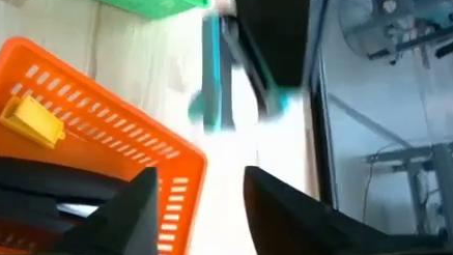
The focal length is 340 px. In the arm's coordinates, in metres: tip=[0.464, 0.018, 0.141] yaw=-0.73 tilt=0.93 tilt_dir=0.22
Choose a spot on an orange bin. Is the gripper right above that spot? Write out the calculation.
Orange bin: pixel (159, 151)
Where the gripper would land: (70, 213)
Gap right in the picture ≈ 0.061 m
Gap up in the picture ≈ 0.048 m
Picture right, in the arm's axes = (cos(yaw), sin(yaw)) = (cos(-0.73), sin(-0.73)) = (0.745, -0.667)
Picture up, in the arm's axes = (-sin(yaw), cos(yaw)) = (0.667, 0.745)
Move = gap right · picture right + gap up · picture up = 0.061 · (0.745, -0.667) + 0.048 · (0.667, 0.745) = (0.077, -0.005) m
Goal = tip + move = (0.464, 0.018) + (0.077, -0.005) = (0.541, 0.013) m
Distance to move = √(0.077² + (-0.005)²) = 0.077 m
Lined up (within 0.02 m)? 0.077 ≥ 0.02, so no
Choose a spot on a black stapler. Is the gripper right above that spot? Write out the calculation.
Black stapler: pixel (24, 197)
Where the gripper would land: (70, 213)
Gap right in the picture ≈ -0.027 m
Gap up in the picture ≈ 0.006 m
Picture right, in the arm's axes = (cos(yaw), sin(yaw)) = (cos(-0.73), sin(-0.73)) = (0.745, -0.667)
Picture up, in the arm's axes = (-sin(yaw), cos(yaw)) = (0.667, 0.745)
Move = gap right · picture right + gap up · picture up = -0.027 · (0.745, -0.667) + 0.006 · (0.667, 0.745) = (-0.016, 0.022) m
Goal = tip + move = (0.464, 0.018) + (-0.016, 0.022) = (0.448, 0.040) m
Distance to move = √((-0.016)² + 0.022²) = 0.027 m
Lined up (within 0.02 m)? 0.027 ≥ 0.02, so no
